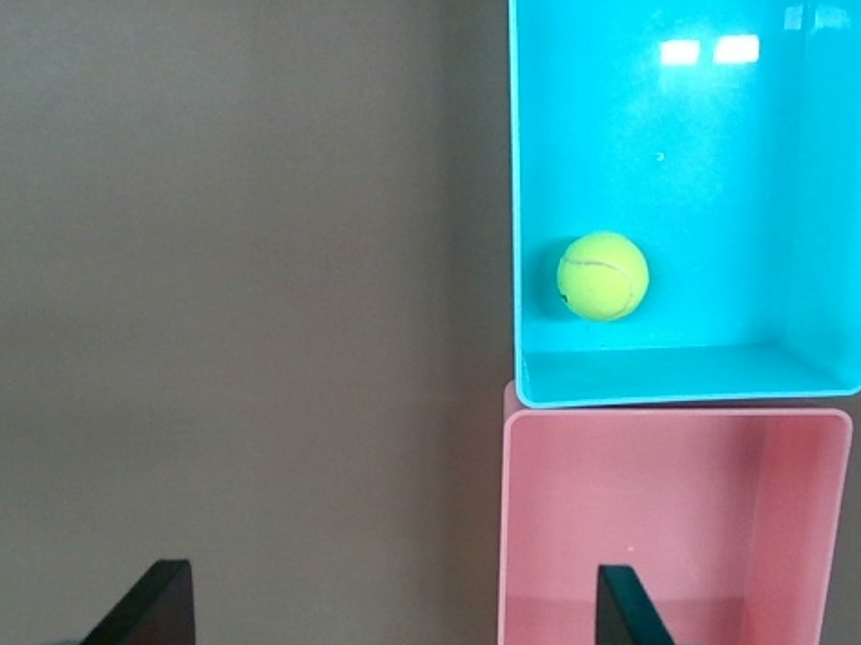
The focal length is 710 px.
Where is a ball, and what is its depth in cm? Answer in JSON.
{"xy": [602, 276], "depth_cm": 49.6}
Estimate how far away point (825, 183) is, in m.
0.505
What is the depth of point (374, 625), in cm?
61.6
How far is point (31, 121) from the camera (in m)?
0.522
